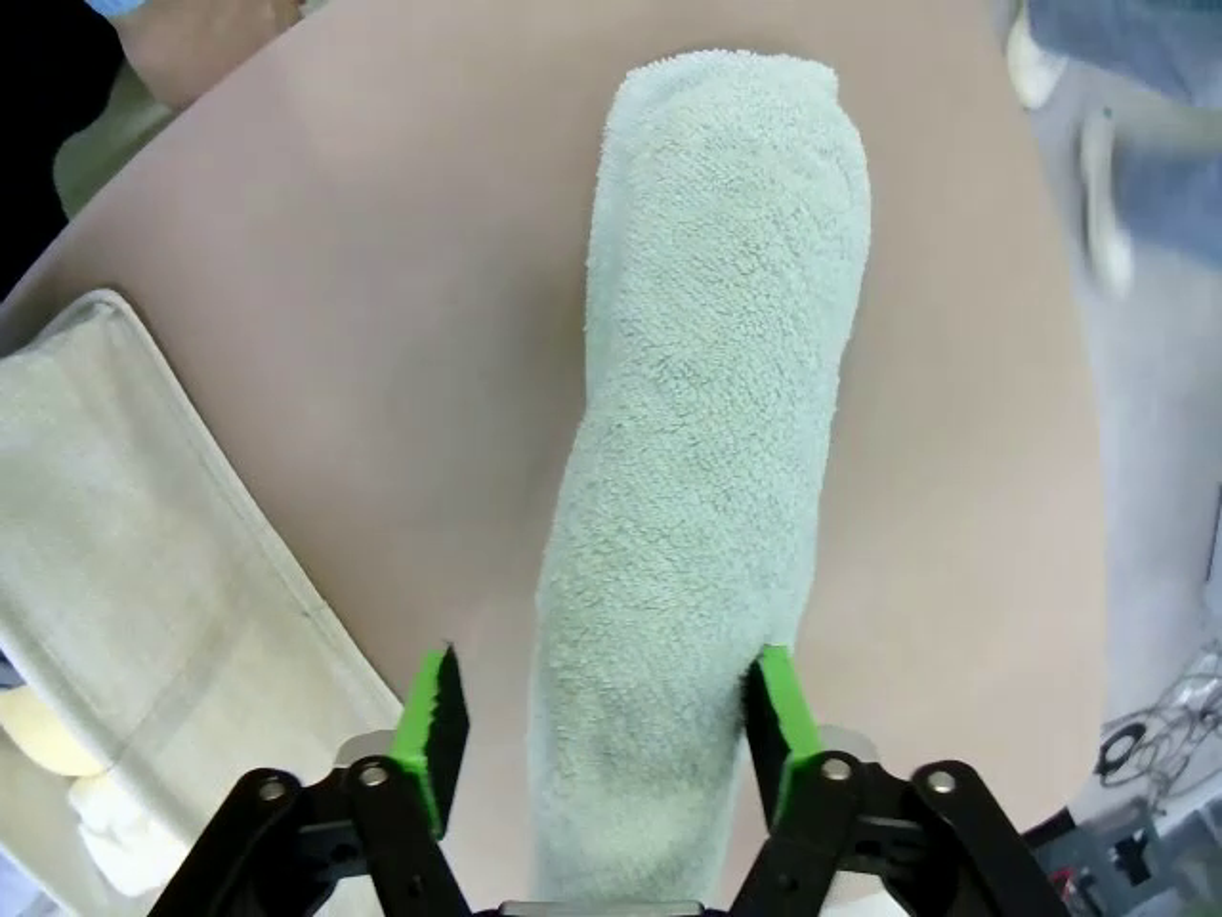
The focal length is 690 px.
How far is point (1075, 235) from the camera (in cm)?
107.8
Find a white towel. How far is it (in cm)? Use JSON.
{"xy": [163, 619], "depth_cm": 20.2}
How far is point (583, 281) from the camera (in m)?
0.24
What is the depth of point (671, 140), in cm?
17.6
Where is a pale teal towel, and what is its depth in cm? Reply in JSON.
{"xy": [732, 201], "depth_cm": 16.8}
